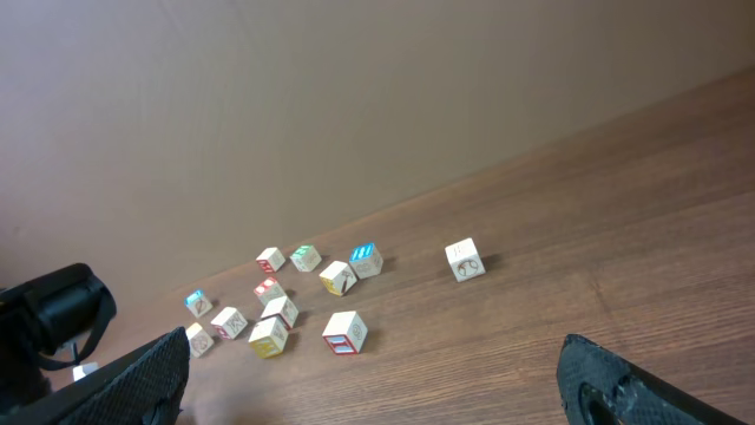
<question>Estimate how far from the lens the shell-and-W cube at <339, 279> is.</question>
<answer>about 47.3 centimeters</answer>
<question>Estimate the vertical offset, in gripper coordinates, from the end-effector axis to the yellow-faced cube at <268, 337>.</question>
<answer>down: 23.1 centimeters</answer>
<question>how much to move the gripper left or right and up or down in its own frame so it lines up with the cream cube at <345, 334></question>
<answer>left: 2.9 centimeters, down: 18.7 centimeters</answer>
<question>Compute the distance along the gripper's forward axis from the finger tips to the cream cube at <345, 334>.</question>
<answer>about 21.1 centimeters</answer>
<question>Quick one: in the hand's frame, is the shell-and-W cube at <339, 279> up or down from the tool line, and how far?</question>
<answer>down: 20.1 centimeters</answer>
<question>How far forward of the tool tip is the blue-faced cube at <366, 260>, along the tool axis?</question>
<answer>about 33.4 centimeters</answer>
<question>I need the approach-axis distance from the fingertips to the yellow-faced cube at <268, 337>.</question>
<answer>about 25.5 centimeters</answer>
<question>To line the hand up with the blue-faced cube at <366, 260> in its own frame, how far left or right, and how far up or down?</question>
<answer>left: 1.2 centimeters, down: 18.0 centimeters</answer>
